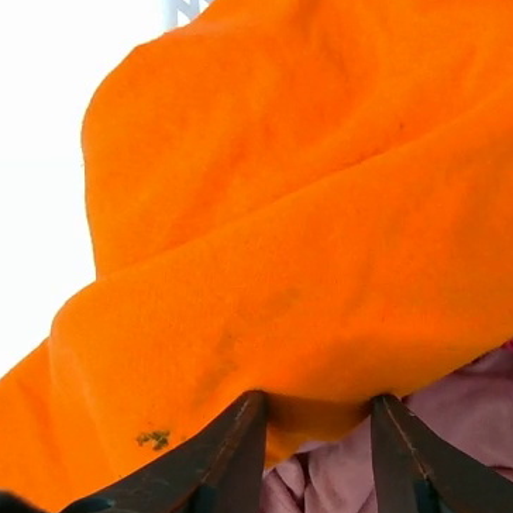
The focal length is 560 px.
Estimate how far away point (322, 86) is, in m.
0.148
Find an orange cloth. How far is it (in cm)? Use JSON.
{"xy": [347, 186], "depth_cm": 13.2}
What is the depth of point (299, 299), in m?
0.134
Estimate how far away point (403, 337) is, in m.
0.137
